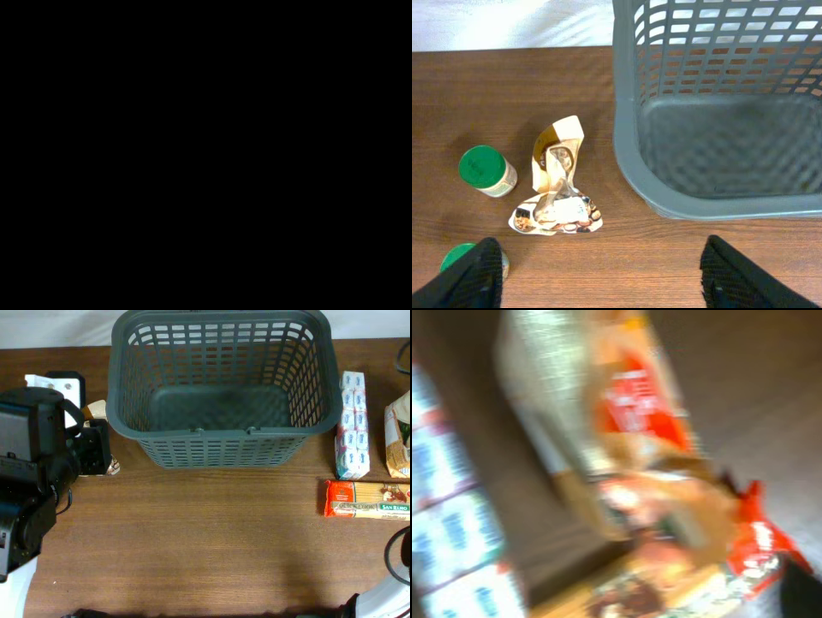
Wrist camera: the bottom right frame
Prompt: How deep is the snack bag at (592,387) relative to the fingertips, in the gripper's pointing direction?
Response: Approx. 12.0 centimeters.

